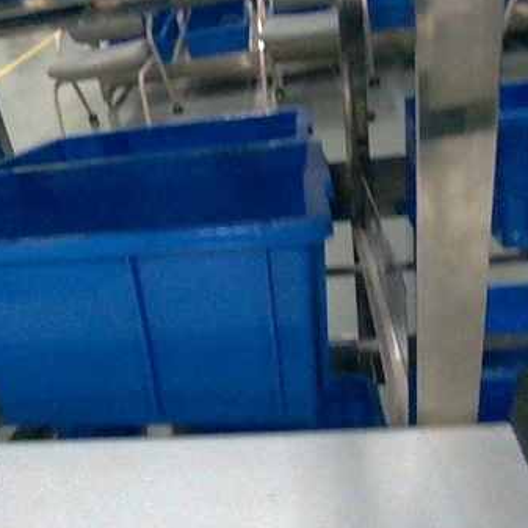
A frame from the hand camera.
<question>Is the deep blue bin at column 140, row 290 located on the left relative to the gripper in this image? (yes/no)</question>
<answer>yes</answer>
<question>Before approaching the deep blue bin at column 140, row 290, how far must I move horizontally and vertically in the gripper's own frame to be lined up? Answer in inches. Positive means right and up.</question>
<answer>[-2.3, -7.6]</answer>
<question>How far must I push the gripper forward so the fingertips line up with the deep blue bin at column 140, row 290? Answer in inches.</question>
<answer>12.4</answer>
